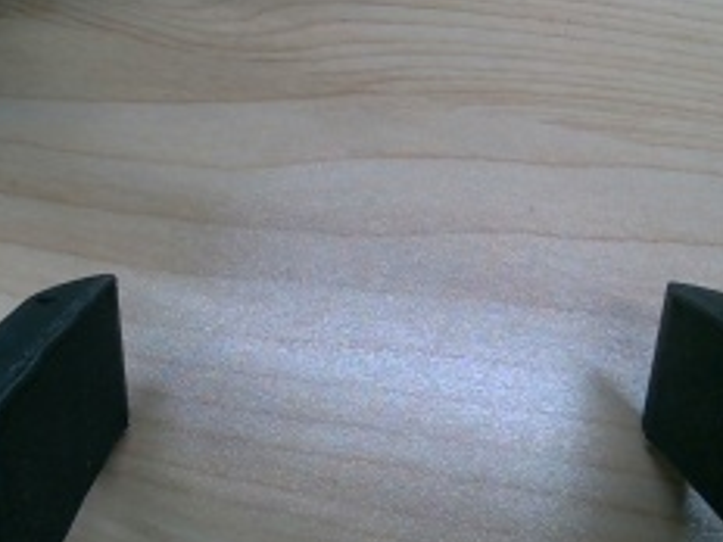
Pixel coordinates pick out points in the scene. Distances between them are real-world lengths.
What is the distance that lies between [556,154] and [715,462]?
0.172ft

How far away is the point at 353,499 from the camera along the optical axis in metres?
0.077

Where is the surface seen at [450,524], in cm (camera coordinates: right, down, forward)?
(1.0, 2.8, 7.6)

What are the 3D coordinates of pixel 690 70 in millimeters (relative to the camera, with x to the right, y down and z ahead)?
(54, -33, 114)

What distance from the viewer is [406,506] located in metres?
0.077

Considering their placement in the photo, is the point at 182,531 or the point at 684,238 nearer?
the point at 182,531

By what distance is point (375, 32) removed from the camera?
0.373 ft

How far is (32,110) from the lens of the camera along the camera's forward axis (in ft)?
0.332

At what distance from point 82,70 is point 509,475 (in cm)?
8.7

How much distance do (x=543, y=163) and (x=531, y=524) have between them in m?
0.052

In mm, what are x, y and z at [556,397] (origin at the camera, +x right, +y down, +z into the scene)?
(24, 15, 85)

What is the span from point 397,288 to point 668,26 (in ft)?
0.234

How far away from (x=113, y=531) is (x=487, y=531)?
41 millimetres

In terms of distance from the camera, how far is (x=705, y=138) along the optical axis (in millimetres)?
107

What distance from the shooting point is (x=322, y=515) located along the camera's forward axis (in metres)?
0.076

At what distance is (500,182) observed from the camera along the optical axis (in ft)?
0.328

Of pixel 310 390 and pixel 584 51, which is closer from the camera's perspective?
pixel 310 390

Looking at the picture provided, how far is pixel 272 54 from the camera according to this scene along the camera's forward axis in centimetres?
11.0

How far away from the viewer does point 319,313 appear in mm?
88

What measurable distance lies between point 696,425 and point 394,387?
0.033 meters
